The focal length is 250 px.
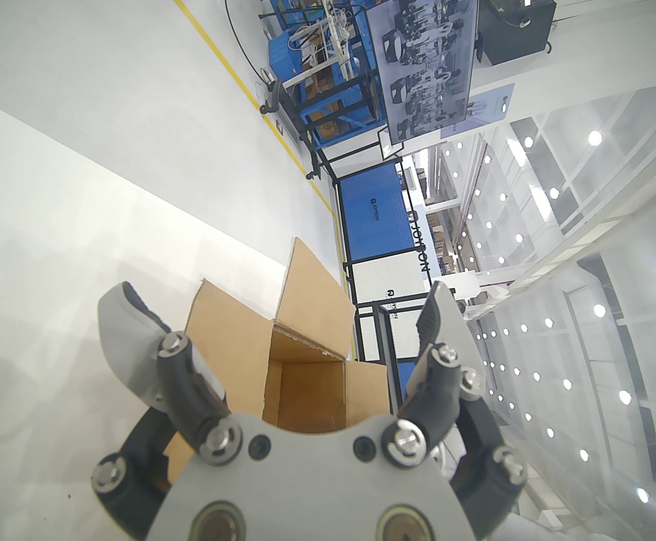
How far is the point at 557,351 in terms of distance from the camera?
12.979ft

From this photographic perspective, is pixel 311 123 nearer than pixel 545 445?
Yes

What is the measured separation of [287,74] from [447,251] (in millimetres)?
4539

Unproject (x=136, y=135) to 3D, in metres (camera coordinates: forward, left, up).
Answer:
(1.017, 0.771, 0.605)

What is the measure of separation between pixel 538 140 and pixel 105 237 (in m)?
5.182

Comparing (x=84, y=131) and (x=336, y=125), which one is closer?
(x=84, y=131)

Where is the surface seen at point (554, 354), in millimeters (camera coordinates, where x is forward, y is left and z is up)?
(4014, -4210, -1386)

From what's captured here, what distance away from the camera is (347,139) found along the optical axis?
3.270m

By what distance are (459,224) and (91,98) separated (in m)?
5.966

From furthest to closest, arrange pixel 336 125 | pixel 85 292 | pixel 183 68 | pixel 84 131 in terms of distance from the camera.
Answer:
pixel 336 125, pixel 183 68, pixel 84 131, pixel 85 292

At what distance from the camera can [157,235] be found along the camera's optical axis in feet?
1.125

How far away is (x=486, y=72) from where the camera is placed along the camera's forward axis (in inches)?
99.25

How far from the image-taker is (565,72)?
89.53 inches

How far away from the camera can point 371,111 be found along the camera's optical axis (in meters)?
2.485

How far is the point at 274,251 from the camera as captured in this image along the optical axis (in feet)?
6.174

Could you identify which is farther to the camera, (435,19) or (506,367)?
(506,367)

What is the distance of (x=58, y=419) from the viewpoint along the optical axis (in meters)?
0.210

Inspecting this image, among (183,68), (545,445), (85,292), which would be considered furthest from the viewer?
(545,445)

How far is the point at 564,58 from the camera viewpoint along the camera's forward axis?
220.8 cm

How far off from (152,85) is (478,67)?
330.7 centimetres

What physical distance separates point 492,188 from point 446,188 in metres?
0.858

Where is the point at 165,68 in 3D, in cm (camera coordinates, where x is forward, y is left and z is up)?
(121.4, 78.0, 108.7)

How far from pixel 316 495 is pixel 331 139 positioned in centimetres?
346.4
